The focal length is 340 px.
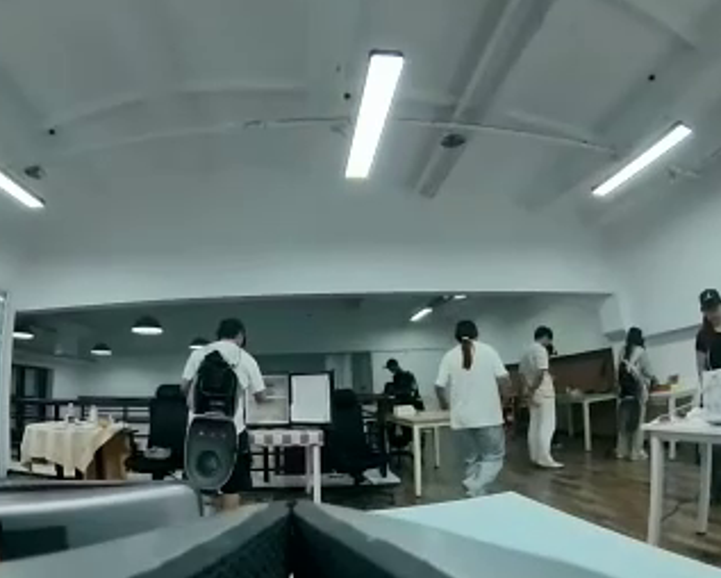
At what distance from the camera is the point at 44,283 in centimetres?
307.9

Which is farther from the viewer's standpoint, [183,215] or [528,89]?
[183,215]

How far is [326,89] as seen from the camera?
2837 millimetres

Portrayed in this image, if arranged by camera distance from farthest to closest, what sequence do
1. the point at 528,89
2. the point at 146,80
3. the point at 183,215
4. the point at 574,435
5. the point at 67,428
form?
the point at 574,435 > the point at 183,215 > the point at 528,89 > the point at 146,80 > the point at 67,428

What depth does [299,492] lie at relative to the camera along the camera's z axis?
2.913 metres

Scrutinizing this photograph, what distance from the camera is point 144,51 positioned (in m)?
2.110

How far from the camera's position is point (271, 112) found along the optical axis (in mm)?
3013

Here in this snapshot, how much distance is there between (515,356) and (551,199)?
2.746 meters

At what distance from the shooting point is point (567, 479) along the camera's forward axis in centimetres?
294.2

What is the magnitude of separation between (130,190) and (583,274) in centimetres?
583.9

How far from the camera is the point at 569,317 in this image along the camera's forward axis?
5108 mm

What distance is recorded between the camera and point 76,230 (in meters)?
3.316

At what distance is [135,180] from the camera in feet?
11.722

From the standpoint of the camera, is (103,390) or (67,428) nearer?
(67,428)

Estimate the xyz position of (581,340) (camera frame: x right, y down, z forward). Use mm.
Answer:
(3318, 674, 4831)

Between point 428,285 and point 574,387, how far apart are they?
9.910ft

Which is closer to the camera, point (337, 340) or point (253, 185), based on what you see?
point (253, 185)

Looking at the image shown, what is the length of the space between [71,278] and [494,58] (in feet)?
15.752

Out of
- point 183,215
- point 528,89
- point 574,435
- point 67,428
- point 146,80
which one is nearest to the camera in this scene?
point 67,428

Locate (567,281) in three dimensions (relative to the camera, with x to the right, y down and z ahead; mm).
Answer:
(2685, -152, 4293)

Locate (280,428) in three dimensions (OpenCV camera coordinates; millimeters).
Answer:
(-640, 1162, 2632)

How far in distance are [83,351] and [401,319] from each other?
5.062 m

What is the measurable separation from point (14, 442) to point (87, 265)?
12.539 ft
